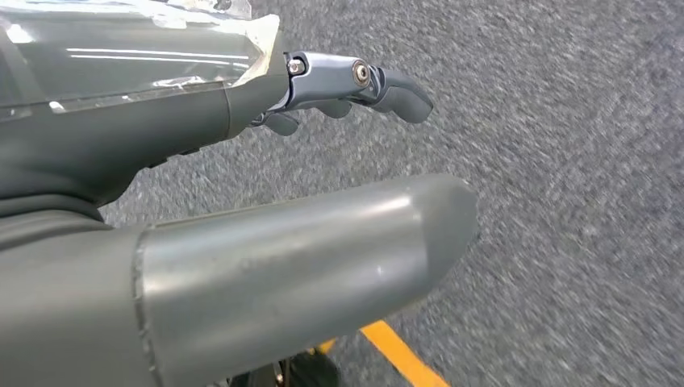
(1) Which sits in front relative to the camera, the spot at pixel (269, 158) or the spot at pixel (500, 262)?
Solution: spot at pixel (500, 262)
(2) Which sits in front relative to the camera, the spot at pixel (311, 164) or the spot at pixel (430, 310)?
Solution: spot at pixel (430, 310)
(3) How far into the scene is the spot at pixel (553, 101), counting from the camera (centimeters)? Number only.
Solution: 53.2
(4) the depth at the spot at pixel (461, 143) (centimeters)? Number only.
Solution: 55.5
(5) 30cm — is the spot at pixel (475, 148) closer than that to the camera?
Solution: No
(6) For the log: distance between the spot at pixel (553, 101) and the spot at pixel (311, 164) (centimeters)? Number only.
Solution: 39.8
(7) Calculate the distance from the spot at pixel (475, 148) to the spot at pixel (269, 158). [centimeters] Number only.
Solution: 35.2
